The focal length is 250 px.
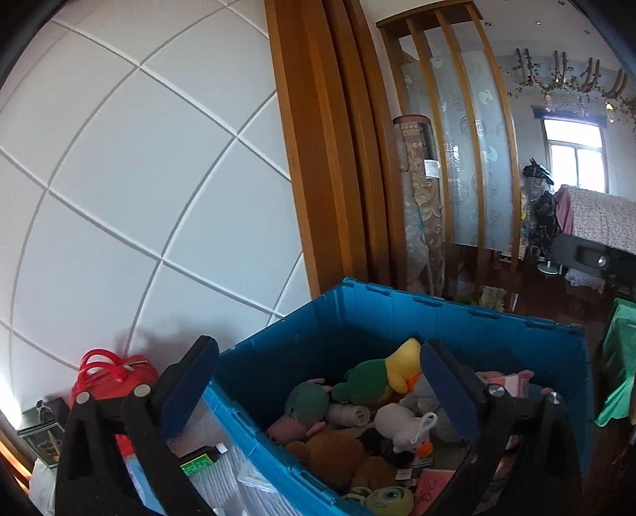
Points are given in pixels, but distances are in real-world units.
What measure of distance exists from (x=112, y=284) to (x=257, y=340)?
43.2 cm

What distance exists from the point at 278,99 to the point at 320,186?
0.32m

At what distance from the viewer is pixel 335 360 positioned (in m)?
0.57

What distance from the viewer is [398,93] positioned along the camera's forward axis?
108.7 cm

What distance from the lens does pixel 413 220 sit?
1.02 meters

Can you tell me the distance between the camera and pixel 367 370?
17.11 inches

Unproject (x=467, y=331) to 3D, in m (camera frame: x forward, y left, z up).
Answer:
(0.374, -0.276, -0.116)

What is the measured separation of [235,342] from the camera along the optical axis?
732 millimetres

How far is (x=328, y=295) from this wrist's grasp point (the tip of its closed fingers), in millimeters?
416

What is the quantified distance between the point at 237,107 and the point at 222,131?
9.9cm

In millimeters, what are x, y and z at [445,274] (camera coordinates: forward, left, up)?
(1326, -770, -34)

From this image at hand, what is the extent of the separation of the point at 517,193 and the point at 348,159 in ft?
2.96

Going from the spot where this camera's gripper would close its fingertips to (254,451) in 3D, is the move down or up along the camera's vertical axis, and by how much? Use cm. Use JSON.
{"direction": "down", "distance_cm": 17.1}

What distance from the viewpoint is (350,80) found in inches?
26.02

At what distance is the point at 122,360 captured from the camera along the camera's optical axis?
1.423 feet

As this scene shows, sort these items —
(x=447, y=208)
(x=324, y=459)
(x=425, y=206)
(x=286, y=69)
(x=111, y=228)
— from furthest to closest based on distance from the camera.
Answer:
(x=447, y=208), (x=425, y=206), (x=286, y=69), (x=111, y=228), (x=324, y=459)

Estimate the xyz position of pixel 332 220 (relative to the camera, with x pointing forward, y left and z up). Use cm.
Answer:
(76.3, -4.8, 15.0)

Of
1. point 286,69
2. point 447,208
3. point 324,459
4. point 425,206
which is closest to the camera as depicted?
point 324,459

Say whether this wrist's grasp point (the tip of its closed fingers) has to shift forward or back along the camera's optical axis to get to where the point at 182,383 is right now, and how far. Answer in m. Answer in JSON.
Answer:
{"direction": "back", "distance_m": 0.054}

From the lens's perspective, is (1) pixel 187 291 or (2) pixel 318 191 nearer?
(1) pixel 187 291

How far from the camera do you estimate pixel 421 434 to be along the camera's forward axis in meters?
0.24

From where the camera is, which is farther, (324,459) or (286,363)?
(286,363)

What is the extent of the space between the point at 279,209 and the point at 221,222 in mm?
199

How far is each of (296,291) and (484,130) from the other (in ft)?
4.02

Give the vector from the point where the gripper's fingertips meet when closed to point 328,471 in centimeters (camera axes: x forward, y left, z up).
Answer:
(12.8, -1.8, -25.6)

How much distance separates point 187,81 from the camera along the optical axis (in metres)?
0.47

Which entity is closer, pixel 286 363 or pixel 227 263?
pixel 286 363
